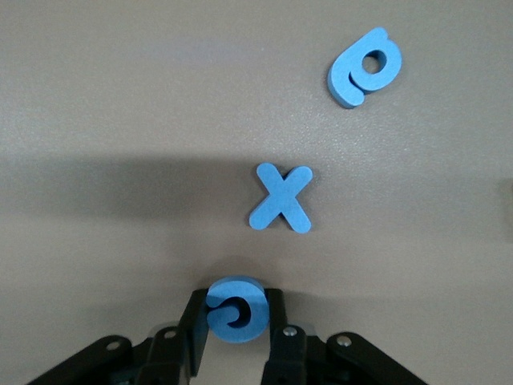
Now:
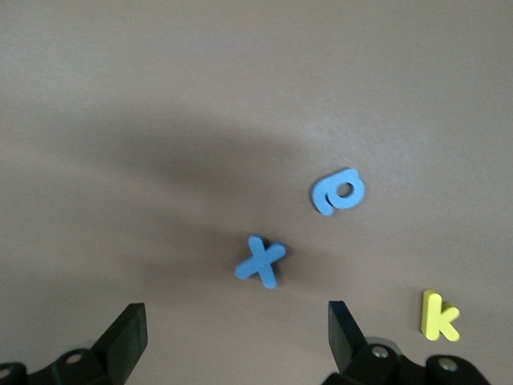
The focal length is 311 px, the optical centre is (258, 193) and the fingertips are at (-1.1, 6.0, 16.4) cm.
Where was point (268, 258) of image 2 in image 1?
[291, 189]
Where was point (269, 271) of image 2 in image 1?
[297, 208]
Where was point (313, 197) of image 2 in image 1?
[333, 84]
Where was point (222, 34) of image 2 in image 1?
out of view
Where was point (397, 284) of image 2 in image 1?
[476, 177]
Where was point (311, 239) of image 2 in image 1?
[342, 147]
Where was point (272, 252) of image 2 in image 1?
[294, 179]
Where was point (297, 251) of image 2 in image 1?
[327, 170]
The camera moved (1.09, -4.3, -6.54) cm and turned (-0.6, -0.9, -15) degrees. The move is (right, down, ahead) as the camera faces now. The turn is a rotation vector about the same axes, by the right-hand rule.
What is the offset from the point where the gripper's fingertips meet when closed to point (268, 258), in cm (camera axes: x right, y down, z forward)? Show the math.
Same point in image 1: (291, 189)
Lens distortion: small
With the camera's turn undone = (291, 189) rotated by (0.6, 0.9, 15) degrees = (296, 195)
Parallax in y = 195 - 258 = -63 px
Pixels from centre = 195 - 193 = 2 px
Depth = (focal length * move down - pixels from centre * move ahead) / parallax = (311 * (-4.3) - 2 * (-6.54)) / (-63) = (-1337.3 - (-13.08)) / (-63) = -1324.22 / (-63) = 21.0 cm
Right of the camera = (x - centre x) * depth / focal length = (268 - 258) * 21.0 / 311 = 0.7 cm
Down from the camera = (y - centre y) * depth / focal length = (258 - 193) * 21.0 / 311 = 4.4 cm
Offset = (right, down, depth) - fingertips = (0.7, 4.4, 21.0) - (-1.1, 6.0, 16.4) = (1.8, -1.6, 4.6) cm
If I closed now, would that point be between the fingertips? no
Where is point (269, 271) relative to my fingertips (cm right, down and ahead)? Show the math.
Same point in image 1: (297, 208)
Lens distortion: small
With the camera's turn undone = (297, 208) rotated by (0.6, 0.9, 15) degrees = (297, 215)
Parallax in y = 215 - 271 = -56 px
Pixels from centre = 215 - 193 = 22 px
Depth = (focal length * move down - pixels from centre * move ahead) / parallax = (311 * (-4.3) - 22 * (-6.54)) / (-56) = (-1337.3 - (-143.88)) / (-56) = -1193.42 / (-56) = 21.3 cm
Right of the camera = (x - centre x) * depth / focal length = (269 - 258) * 21.3 / 311 = 0.8 cm
Down from the camera = (y - centre y) * depth / focal length = (271 - 193) * 21.3 / 311 = 5.3 cm
Offset = (right, down, depth) - fingertips = (0.8, 5.3, 21.3) - (-1.1, 6.0, 16.4) = (1.9, -0.7, 4.9) cm
If I closed now, would that point be between the fingertips? no
